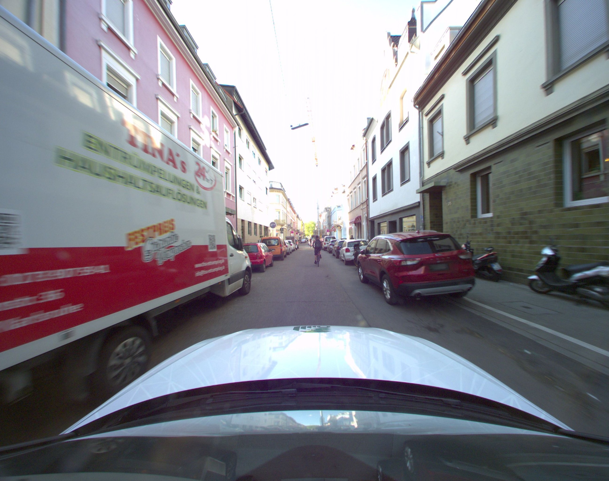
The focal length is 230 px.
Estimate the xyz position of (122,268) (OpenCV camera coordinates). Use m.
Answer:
(-1.88, 0.29, 2.30)

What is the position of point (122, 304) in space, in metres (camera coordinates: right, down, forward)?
(-1.87, 0.65, 2.28)

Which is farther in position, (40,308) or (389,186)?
(389,186)

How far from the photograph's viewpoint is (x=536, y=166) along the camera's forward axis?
566cm

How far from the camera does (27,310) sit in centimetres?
153

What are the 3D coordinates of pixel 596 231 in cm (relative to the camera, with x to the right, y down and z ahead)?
(569, -15, 450)

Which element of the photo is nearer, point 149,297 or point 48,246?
point 48,246

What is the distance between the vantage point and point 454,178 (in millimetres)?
8848

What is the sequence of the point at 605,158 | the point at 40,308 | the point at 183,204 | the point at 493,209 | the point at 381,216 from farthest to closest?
the point at 381,216 → the point at 493,209 → the point at 605,158 → the point at 183,204 → the point at 40,308

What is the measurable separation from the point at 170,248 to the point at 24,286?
1595 mm

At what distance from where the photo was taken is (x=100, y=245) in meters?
2.09

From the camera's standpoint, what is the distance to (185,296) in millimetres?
3329

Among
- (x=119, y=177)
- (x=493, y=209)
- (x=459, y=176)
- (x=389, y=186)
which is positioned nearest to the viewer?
(x=119, y=177)

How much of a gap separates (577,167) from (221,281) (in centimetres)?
840

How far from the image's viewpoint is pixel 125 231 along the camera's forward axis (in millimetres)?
2387

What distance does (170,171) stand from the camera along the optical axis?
10.7 ft

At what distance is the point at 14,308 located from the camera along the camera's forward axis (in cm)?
147

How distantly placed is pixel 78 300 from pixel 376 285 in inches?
278

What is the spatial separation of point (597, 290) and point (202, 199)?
719 cm

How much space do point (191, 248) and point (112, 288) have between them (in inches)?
58.5

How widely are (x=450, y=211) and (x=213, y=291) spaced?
913 cm

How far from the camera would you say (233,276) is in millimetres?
5607

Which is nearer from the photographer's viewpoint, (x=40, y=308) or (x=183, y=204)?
(x=40, y=308)
